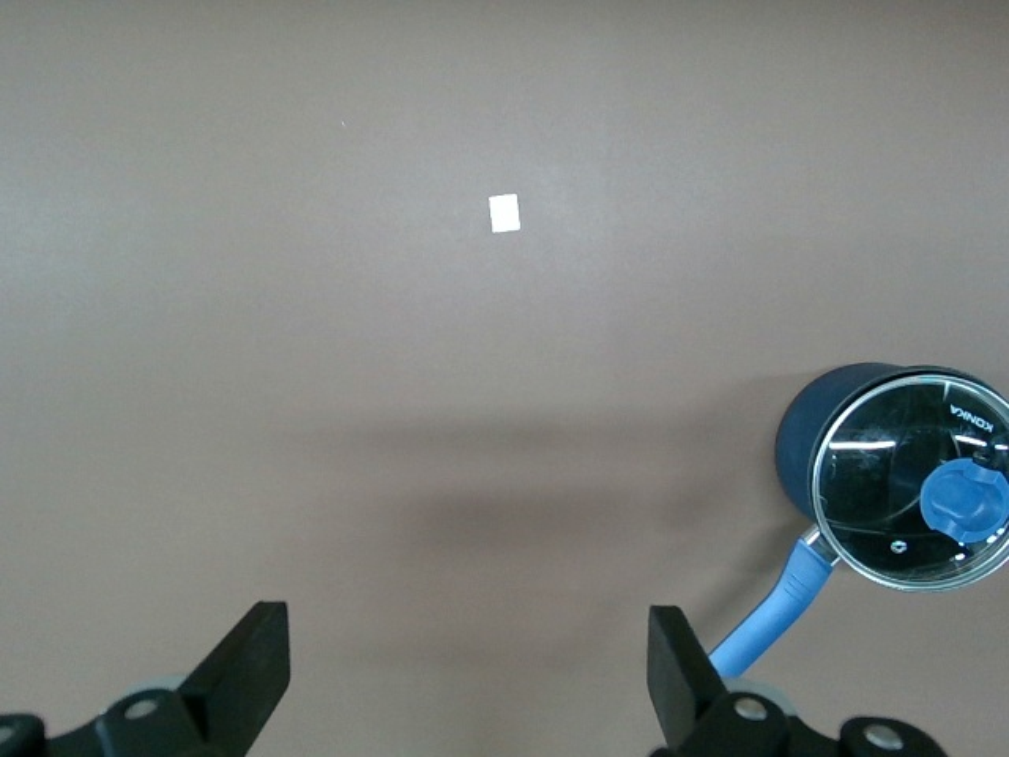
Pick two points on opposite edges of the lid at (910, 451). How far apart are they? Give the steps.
Real size ≈ 16.4 cm
Edges: (910, 374), (910, 589)
Apparent size = 589 - 374 = 215 px
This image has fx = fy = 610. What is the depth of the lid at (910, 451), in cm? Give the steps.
Distance from the camera = focal length × real size / apparent size = 610 × 16.4 / 215 = 46.5 cm
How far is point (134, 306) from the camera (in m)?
0.553
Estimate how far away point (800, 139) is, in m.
0.518
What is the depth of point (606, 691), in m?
0.590
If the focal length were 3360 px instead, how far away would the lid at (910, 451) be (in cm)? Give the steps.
Distance from the camera = focal length × real size / apparent size = 3360 × 16.4 / 215 = 256.3 cm
